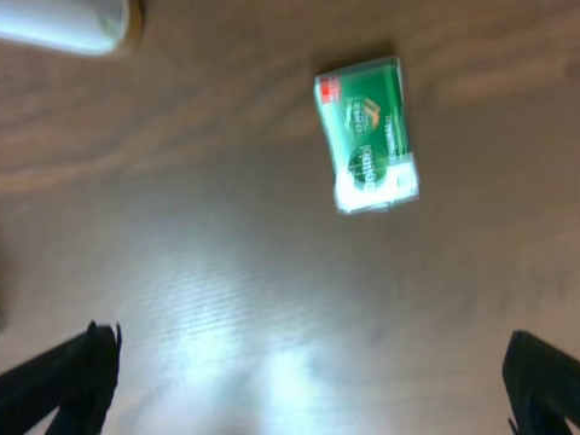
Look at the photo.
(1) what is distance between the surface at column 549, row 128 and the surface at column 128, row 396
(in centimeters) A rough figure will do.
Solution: 39 centimeters
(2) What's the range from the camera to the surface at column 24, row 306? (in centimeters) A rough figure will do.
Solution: 31 centimeters
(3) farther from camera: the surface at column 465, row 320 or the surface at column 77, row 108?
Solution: the surface at column 465, row 320
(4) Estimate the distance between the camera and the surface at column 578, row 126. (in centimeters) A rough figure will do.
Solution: 28 centimeters
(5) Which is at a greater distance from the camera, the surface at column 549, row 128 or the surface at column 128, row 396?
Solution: the surface at column 128, row 396
